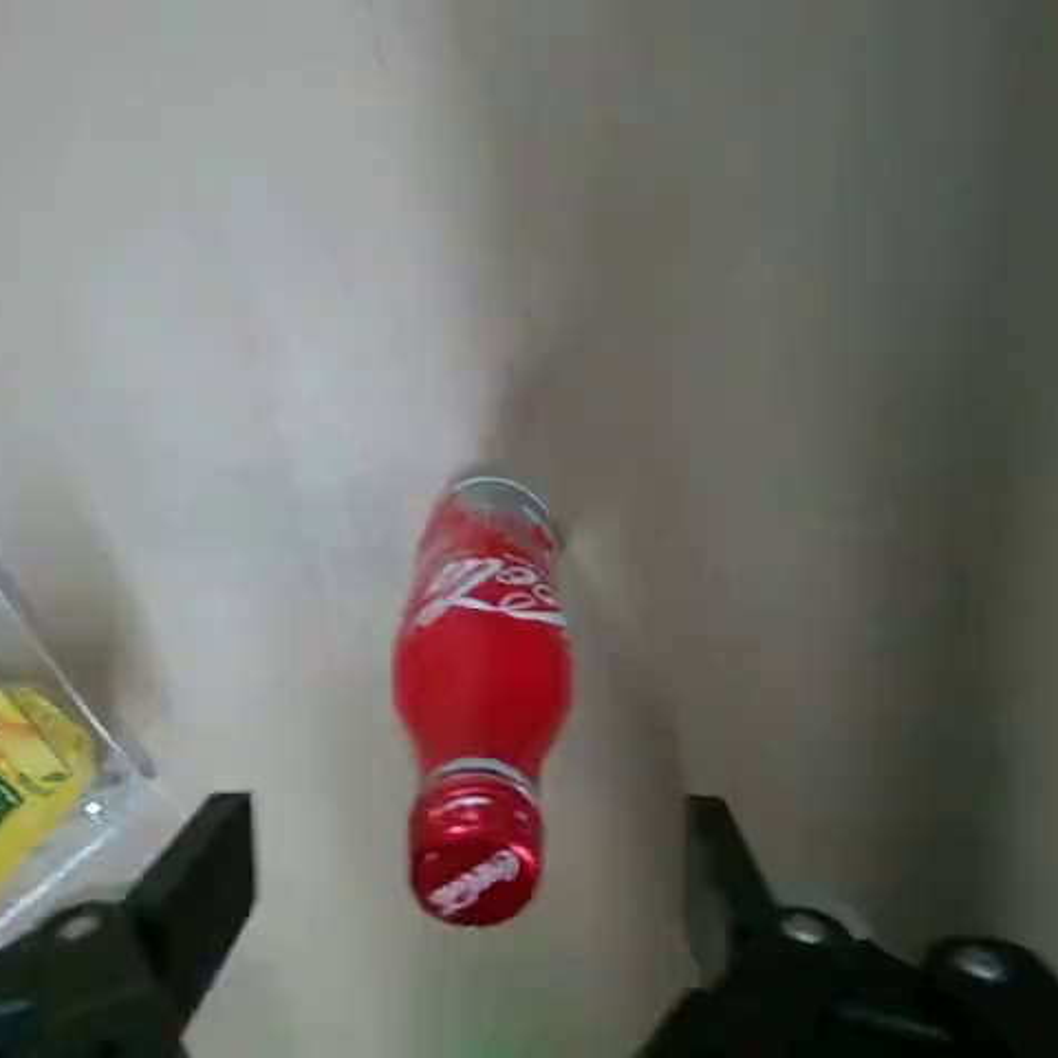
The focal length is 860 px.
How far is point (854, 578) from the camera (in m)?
0.349
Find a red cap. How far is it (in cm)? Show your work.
Pixel: (477, 849)
Opposite edges: (476, 772), (476, 924)
Size in the image = 924 - 772 = 152 px
Real size: about 3.1 cm
Depth = focal length * real size / size in the image = 860 * 3.1 / 152 = 17.5 cm
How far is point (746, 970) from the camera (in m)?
0.094
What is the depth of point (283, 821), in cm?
39.6
